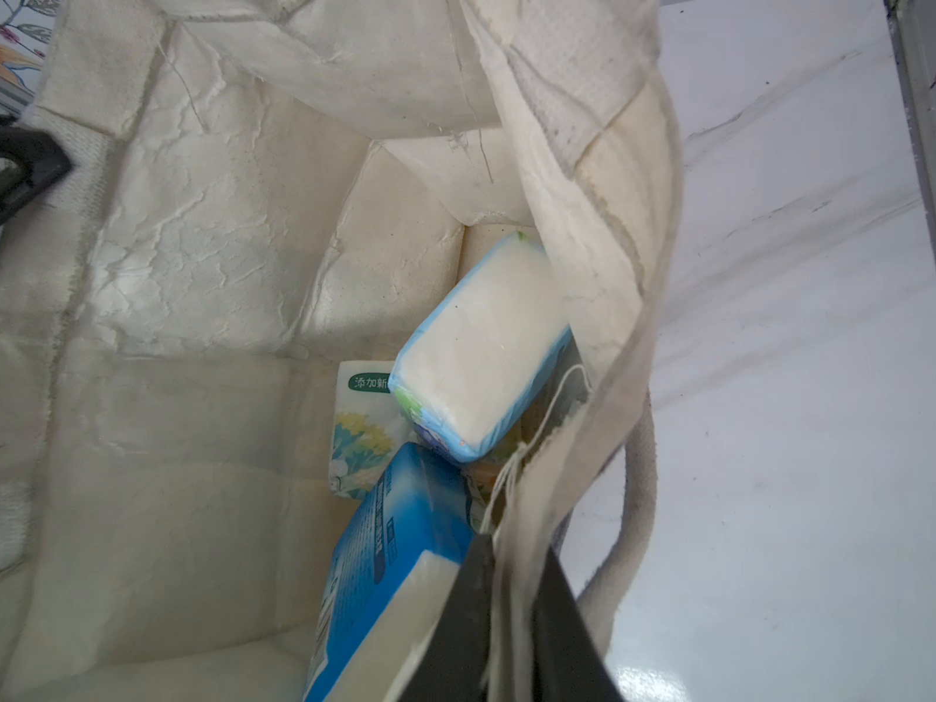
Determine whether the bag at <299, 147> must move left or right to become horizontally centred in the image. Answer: right
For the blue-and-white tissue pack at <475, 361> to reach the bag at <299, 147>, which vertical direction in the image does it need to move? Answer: up
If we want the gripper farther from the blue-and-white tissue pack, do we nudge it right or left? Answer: right
